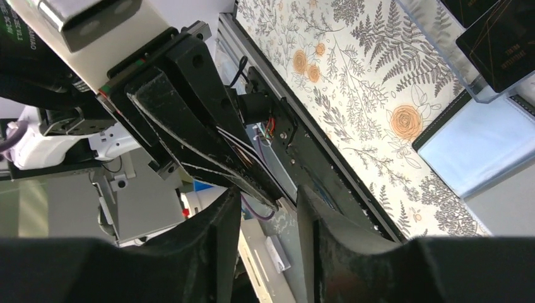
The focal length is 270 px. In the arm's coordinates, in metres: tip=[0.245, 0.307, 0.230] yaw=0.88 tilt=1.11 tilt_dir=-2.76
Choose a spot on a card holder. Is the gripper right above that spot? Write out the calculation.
Card holder: pixel (476, 142)
Spot straight below the gripper: (476, 124)
Gap right in the picture ~ 0.005 m
Gap up in the picture ~ -0.017 m
Picture right, in the arm's axes = (cos(yaw), sin(yaw)) = (cos(0.88), sin(0.88)) = (0.637, 0.771)
Picture up, in the arm's axes = (-sin(yaw), cos(yaw)) = (-0.771, 0.637)
Move = gap right * picture right + gap up * picture up = 0.005 * (0.637, 0.771) + (-0.017) * (-0.771, 0.637) = (0.016, -0.007) m
Target = tip + move = (0.245, 0.307) + (0.016, -0.007) = (0.261, 0.300) m
Length of the move = sqrt(0.016**2 + (-0.007)**2) = 0.017 m
Lined up (within 0.02 m)? 0.017 < 0.02, so yes
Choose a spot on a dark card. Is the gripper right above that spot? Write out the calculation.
Dark card: pixel (496, 42)
Spot straight below the gripper: (476, 124)
Gap right in the picture ~ 0.009 m
Gap up in the picture ~ 0.070 m
Picture right, in the arm's axes = (cos(yaw), sin(yaw)) = (cos(0.88), sin(0.88)) = (0.637, 0.771)
Picture up, in the arm's axes = (-sin(yaw), cos(yaw)) = (-0.771, 0.637)
Move = gap right * picture right + gap up * picture up = 0.009 * (0.637, 0.771) + 0.070 * (-0.771, 0.637) = (-0.048, 0.052) m
Target = tip + move = (0.245, 0.307) + (-0.048, 0.052) = (0.197, 0.359) m
Length of the move = sqrt((-0.048)**2 + 0.052**2) = 0.071 m
Lined up (within 0.02 m)? 0.071 >= 0.02, so no
